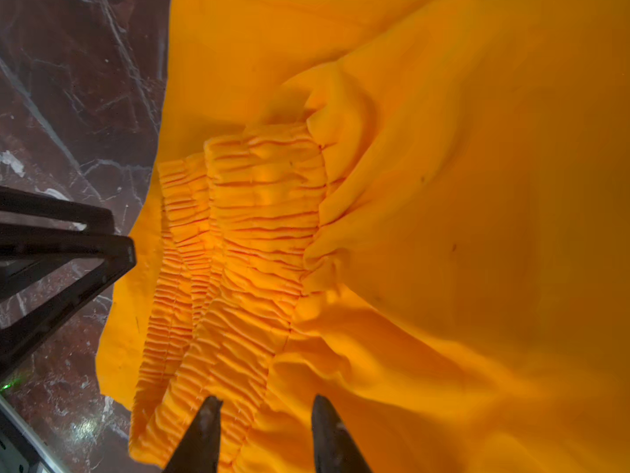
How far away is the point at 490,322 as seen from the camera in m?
0.13

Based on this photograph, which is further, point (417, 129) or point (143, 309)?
point (143, 309)

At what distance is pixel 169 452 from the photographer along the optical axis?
12.4 cm

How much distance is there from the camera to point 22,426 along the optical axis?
26.0 centimetres

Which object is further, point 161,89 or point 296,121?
point 161,89

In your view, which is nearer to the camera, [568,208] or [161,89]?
[568,208]

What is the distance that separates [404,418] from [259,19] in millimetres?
183

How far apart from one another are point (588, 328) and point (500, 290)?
28 mm

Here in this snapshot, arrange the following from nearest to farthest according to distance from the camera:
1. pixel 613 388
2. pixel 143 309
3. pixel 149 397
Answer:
pixel 613 388 < pixel 149 397 < pixel 143 309

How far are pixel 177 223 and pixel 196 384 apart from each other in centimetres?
7.1

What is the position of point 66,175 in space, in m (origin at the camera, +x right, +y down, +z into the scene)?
(-0.199, -0.046, 0.207)

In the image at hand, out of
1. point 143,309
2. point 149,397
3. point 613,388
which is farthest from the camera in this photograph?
point 143,309

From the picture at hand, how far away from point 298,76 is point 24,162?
255 millimetres

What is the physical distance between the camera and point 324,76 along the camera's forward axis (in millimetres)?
128

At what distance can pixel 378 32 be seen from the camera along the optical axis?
0.442 ft

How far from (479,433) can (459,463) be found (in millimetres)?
15

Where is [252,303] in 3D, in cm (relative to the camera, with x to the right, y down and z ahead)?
(-3.0, 2.9, 13.5)

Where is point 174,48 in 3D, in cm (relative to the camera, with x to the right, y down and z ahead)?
(-8.0, -10.0, 15.9)

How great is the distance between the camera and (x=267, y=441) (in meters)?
0.12

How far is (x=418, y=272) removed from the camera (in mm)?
134

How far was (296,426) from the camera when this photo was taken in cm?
12.5

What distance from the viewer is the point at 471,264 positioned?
13.3cm

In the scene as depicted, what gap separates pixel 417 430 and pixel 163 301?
0.455 feet
